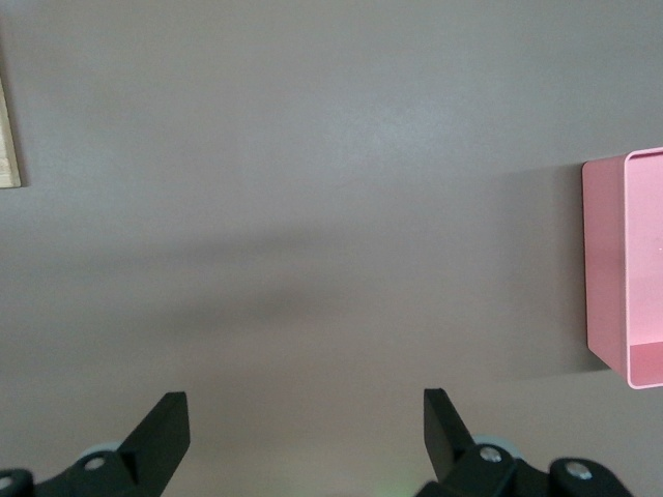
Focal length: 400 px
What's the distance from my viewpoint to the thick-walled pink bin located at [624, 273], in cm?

I'd say 52.1 centimetres.

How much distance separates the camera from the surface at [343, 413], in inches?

Looks like 25.5 inches.

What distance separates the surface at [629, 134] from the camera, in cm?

Roughly 57.6 centimetres from the viewpoint.

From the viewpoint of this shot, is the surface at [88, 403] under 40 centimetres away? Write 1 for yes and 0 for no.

0

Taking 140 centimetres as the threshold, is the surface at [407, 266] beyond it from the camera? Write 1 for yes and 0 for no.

0

